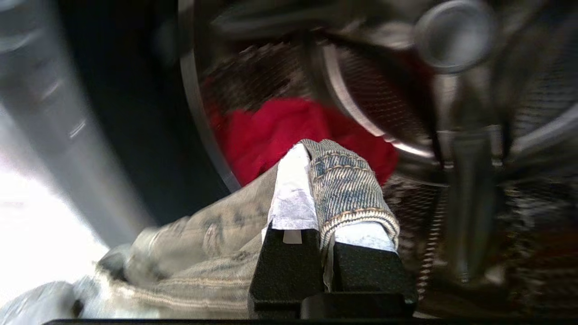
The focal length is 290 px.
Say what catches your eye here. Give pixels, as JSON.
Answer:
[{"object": "jeans", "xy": [203, 243]}, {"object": "red garment", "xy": [271, 131]}]

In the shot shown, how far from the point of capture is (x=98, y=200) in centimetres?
30.7

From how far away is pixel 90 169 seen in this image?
0.303 m

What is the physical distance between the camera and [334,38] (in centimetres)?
56.1

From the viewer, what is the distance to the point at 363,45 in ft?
1.839

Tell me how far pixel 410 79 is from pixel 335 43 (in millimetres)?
163

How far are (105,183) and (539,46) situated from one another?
2.134ft

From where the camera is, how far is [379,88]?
0.601m

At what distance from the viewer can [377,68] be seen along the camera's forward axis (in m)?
0.581

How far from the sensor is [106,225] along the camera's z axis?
12.30 inches

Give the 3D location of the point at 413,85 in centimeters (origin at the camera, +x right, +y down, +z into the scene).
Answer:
(24.5, -15.4, 57.0)

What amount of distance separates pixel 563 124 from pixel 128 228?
660 mm

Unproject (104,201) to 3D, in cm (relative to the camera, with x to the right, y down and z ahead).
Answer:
(-19.9, 4.1, 30.9)

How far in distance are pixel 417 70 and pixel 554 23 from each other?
0.200 meters

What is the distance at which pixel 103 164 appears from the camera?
30.7 cm
